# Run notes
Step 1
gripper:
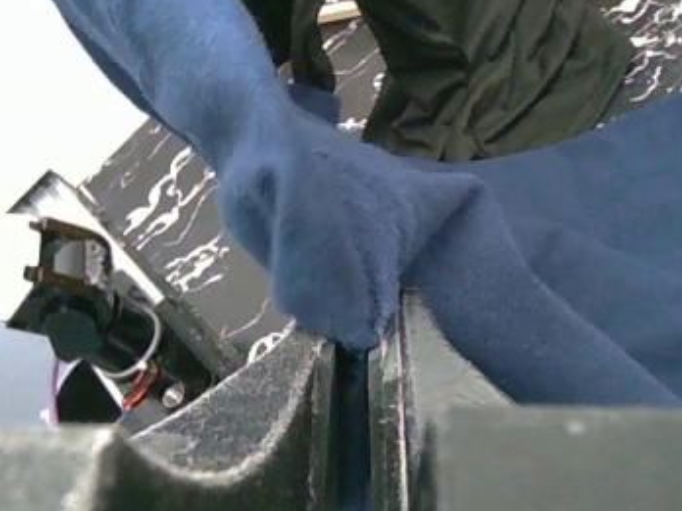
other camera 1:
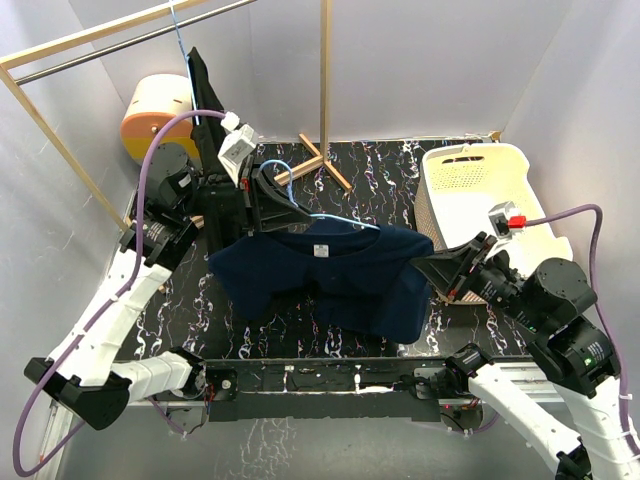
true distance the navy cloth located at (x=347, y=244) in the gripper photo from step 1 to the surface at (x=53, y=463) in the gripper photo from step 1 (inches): 3.7
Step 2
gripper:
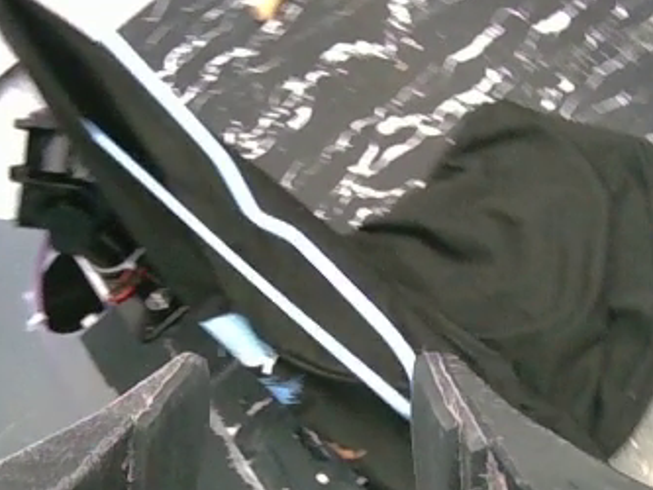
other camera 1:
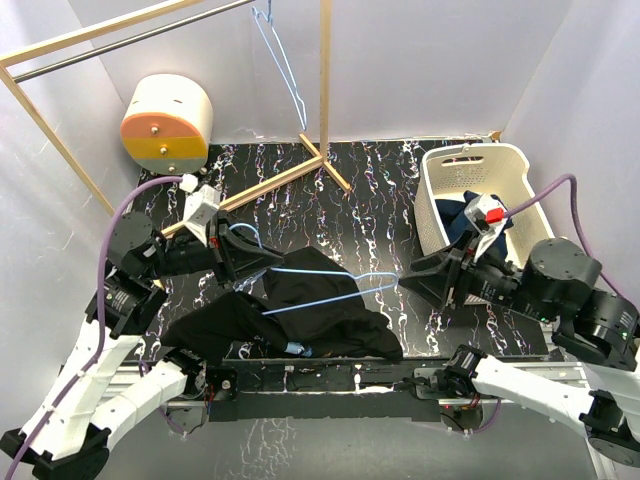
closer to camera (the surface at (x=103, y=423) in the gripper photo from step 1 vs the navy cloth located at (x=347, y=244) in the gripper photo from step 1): navy cloth located at (x=347, y=244) in the gripper photo from step 1
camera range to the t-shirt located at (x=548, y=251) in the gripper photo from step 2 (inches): 20.5
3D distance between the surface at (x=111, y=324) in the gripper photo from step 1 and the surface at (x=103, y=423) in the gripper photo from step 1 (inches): 4.2
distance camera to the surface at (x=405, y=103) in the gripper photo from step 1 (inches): 26.2
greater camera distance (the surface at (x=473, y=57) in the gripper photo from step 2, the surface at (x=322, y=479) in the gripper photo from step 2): surface at (x=473, y=57) in the gripper photo from step 2
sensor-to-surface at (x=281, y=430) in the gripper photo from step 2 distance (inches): 22.2
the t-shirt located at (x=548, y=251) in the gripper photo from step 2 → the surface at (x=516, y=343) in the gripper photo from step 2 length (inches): 2.8
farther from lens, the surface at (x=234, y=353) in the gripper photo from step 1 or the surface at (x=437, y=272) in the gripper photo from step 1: surface at (x=234, y=353) in the gripper photo from step 1
